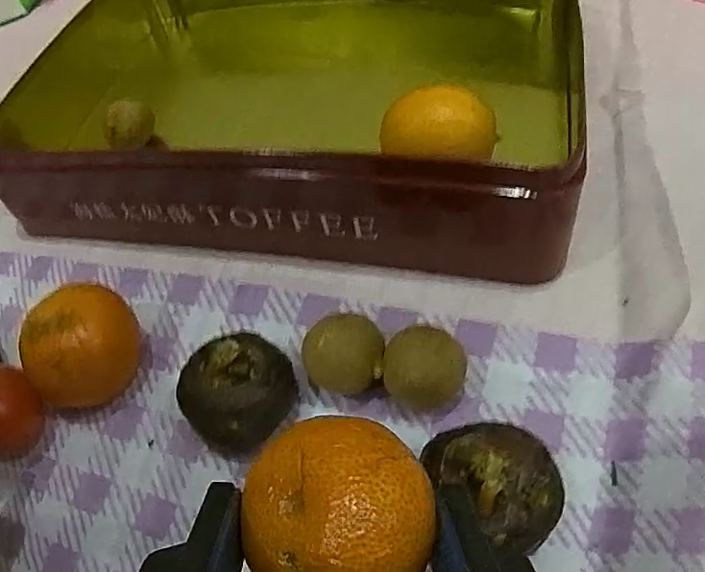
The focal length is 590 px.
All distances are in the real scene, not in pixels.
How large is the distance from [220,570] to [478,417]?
9.7 cm

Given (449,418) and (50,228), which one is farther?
(50,228)

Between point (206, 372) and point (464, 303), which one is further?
point (464, 303)

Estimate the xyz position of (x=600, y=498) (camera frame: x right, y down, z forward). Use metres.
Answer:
(0.069, 0.057, 0.146)

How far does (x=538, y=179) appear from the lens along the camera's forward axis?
15.0 centimetres

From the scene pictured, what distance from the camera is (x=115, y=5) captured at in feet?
0.926

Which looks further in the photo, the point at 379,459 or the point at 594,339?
the point at 594,339

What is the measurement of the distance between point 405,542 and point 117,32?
30.2 cm

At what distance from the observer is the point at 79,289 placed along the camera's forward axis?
0.177 metres

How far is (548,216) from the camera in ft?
0.525

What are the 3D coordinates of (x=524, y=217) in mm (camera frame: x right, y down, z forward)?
(48, -20, 161)

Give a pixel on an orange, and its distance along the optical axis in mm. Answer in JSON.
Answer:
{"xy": [339, 517], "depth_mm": 97}

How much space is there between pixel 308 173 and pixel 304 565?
11.0 cm

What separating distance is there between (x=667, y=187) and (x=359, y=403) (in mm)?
141

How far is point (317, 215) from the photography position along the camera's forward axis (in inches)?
7.24

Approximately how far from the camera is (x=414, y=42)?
0.899 feet

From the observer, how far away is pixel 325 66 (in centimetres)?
27.2

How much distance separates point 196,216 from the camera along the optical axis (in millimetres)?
199
